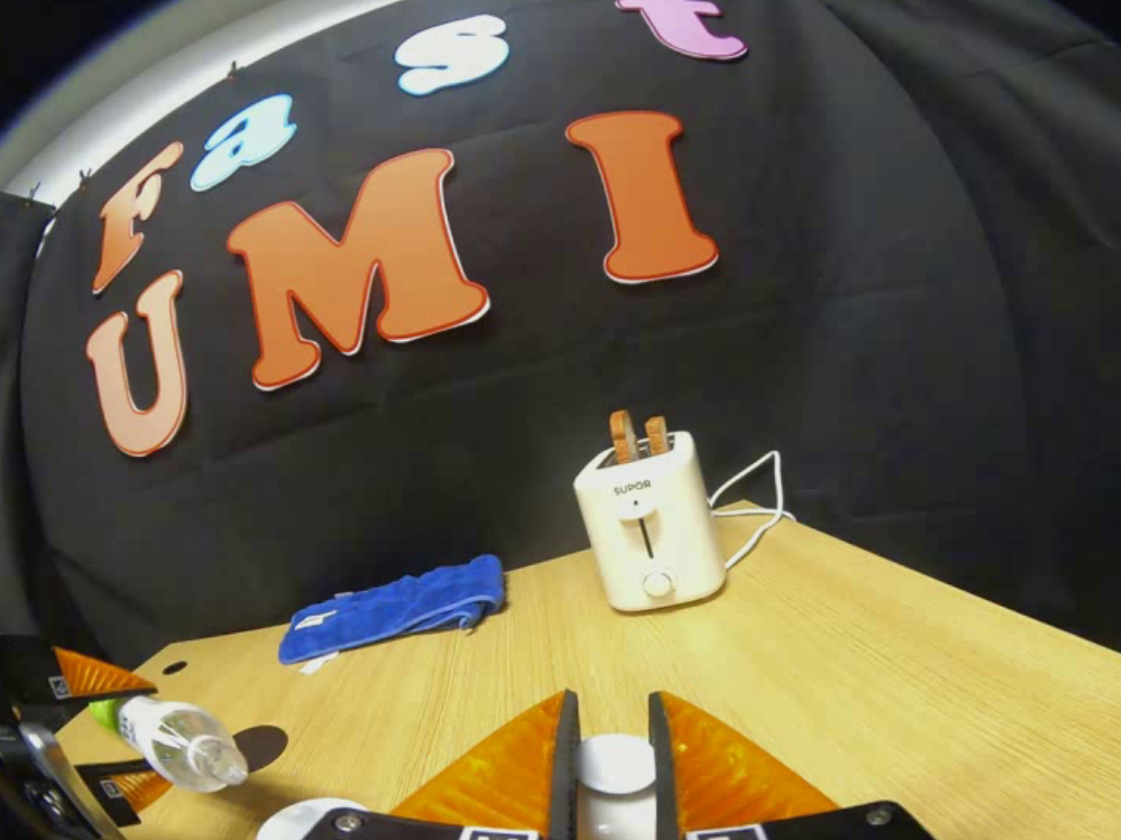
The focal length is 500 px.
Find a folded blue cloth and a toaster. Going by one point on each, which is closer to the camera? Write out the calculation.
Folded blue cloth: at (396, 608), depth ≈ 57.0 cm
Toaster: at (652, 540), depth ≈ 43.3 cm
Depths: 43.3 < 57.0
Closer: toaster
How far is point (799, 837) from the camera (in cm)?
6.2
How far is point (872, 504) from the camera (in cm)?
63.6
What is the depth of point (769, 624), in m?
0.37
